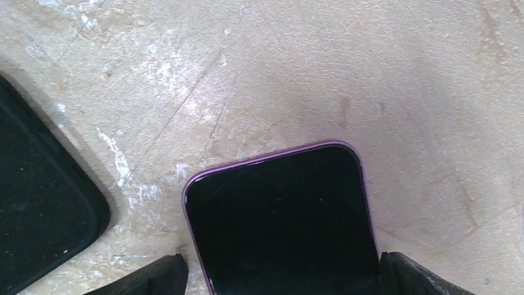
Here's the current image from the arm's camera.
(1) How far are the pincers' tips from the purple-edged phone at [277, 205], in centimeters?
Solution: roughly 2.3 cm
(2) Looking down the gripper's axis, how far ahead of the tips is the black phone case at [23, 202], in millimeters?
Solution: roughly 7 mm
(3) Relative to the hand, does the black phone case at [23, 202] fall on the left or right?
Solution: left
